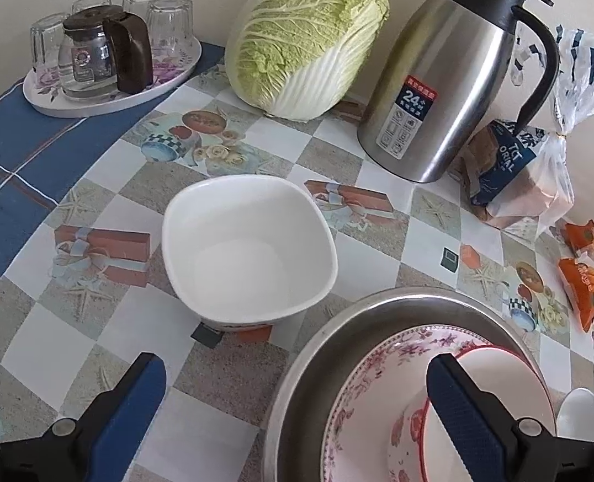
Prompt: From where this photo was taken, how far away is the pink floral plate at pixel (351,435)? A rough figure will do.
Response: 18 cm

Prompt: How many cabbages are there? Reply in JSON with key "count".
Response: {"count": 1}

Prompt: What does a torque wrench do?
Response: It tightens a fastener to a chosen torque.

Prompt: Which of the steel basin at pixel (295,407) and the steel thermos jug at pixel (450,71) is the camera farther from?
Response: the steel thermos jug

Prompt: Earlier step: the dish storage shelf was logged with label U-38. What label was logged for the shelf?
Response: The shelf was logged with label U-38.

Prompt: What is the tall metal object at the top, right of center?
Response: A stainless steel jug

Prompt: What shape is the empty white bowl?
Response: Square with rounded corners

